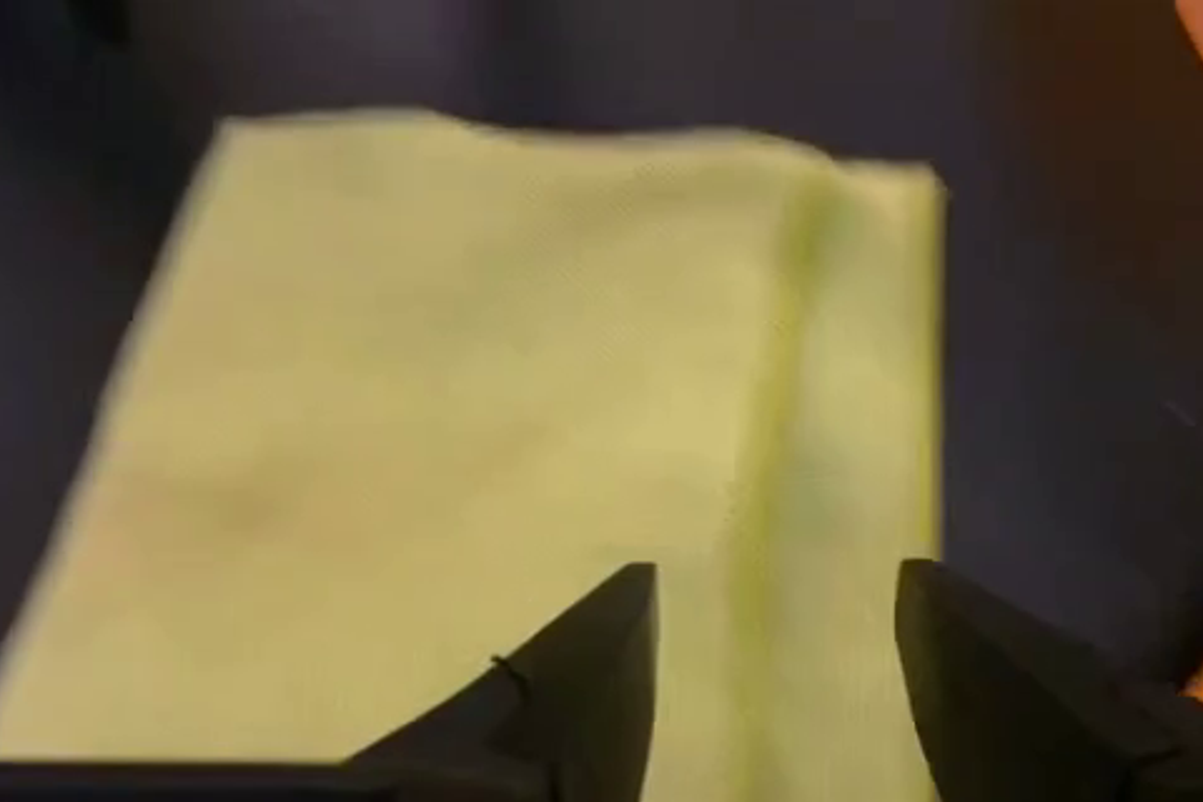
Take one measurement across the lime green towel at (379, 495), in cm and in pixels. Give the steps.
Physical size ≈ 18.7 cm
Edge pixels: (81, 475), (931, 532)
Apparent size = √((931 - 81)² + (532 - 475)²) = 852 px
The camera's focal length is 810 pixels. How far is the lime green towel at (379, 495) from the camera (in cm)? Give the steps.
Distance from the camera = focal length × physical size / apparent size = 810 × 18.7 / 852 = 17.8 cm
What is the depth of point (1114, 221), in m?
0.197
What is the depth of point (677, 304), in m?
0.186
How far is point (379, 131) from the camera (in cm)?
21.1
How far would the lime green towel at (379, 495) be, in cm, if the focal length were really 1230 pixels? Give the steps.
Distance from the camera = focal length × physical size / apparent size = 1230 × 18.7 / 852 = 27.0 cm
